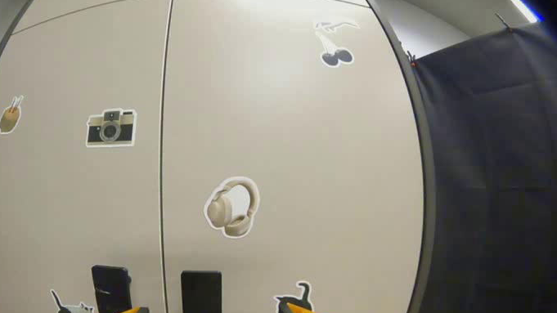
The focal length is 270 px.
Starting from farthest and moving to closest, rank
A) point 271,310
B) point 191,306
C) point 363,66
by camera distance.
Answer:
point 363,66, point 271,310, point 191,306

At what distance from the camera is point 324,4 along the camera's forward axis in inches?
10.20

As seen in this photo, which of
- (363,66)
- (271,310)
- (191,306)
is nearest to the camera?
(191,306)

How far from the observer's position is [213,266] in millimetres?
181

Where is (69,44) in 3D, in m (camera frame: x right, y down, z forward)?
(-0.209, -0.153, 0.193)

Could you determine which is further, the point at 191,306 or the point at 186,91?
the point at 186,91

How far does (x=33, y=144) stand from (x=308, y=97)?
0.260 meters

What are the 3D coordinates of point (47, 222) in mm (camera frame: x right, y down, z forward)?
(-200, 61, 156)

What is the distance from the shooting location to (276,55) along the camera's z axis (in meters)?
0.229

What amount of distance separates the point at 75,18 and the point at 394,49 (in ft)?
1.203

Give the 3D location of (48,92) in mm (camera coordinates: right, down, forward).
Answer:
(-216, -85, 178)

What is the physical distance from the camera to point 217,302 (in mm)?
152

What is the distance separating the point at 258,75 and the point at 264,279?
7.63 inches

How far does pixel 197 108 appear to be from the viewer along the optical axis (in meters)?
0.205

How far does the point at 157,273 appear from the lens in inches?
6.74

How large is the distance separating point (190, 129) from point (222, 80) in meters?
0.057

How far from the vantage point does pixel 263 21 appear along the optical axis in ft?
0.778

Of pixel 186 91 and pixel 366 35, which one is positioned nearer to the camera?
pixel 186 91

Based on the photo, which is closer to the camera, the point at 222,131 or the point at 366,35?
the point at 222,131

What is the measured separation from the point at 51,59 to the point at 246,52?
8.27 inches

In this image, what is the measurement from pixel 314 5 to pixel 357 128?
172 millimetres

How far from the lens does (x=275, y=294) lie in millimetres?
186

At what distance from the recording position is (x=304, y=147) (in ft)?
0.703
